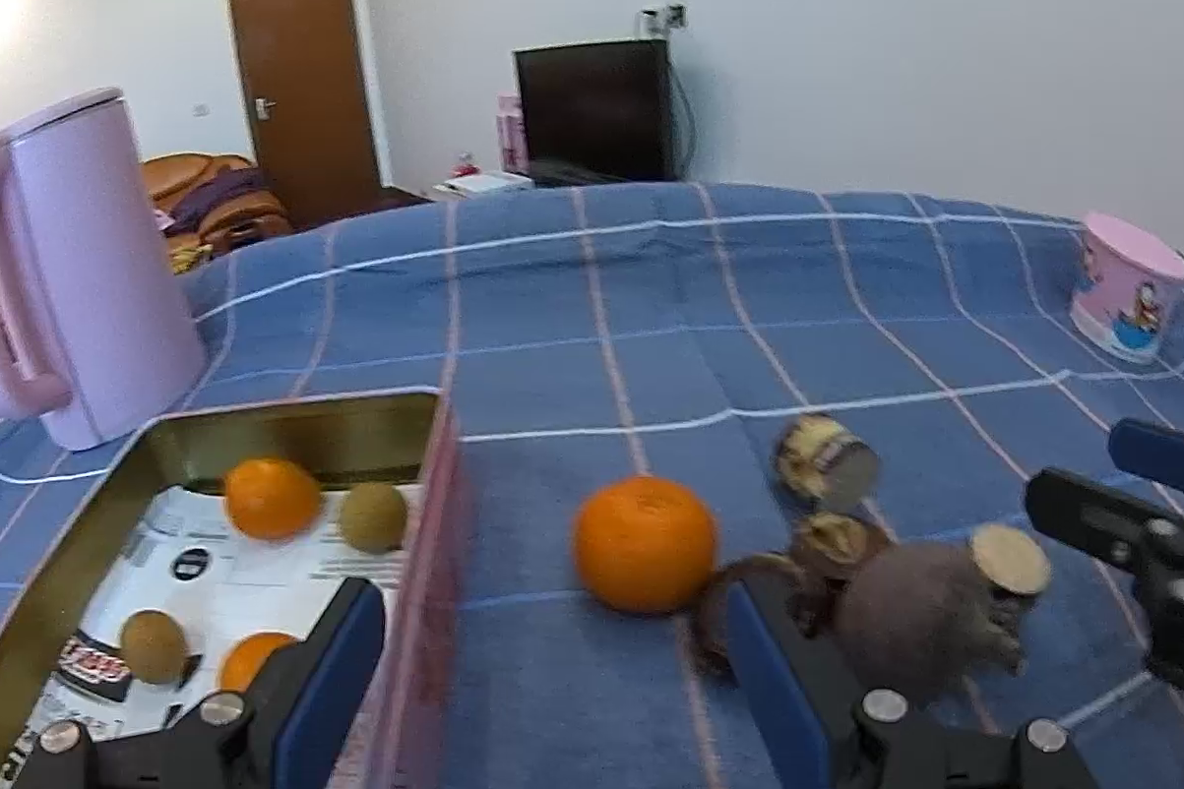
1. Suppose the pink kettle and the orange at x=643, y=538 switched positions. On which side of the orange at x=643, y=538 would the pink kettle then be, left or right?
Right.
2. In top-left-origin pixel coordinates, is the y of the orange at x=643, y=538 minus the y of the pink kettle negative or positive?
Positive.
3. For a person standing where the camera is and facing the same way, which hand, right or left, is farther from the pink kettle?
Right.
4. Moving the orange at x=643, y=538 and the pink kettle only sideways so that one eclipses the other as seen from the camera, which does the eclipsing, the orange at x=643, y=538 or the pink kettle?
The orange.
5. With only the camera's flash as light, would the pink kettle receive more flash light than the orange at x=643, y=538?
No.
